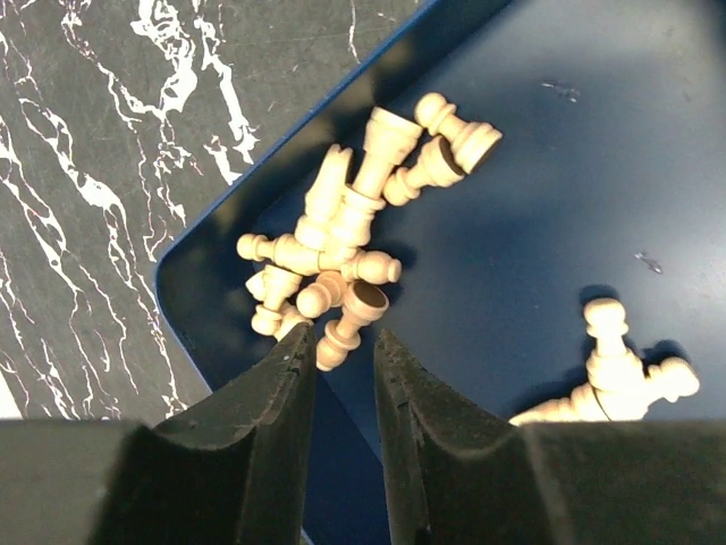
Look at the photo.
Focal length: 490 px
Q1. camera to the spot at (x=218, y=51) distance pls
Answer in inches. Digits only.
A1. 7.8

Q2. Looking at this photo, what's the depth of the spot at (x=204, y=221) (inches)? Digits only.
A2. 6.0

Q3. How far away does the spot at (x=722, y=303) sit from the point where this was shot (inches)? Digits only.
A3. 5.8

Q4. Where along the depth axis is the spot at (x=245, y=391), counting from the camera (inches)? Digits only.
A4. 3.6

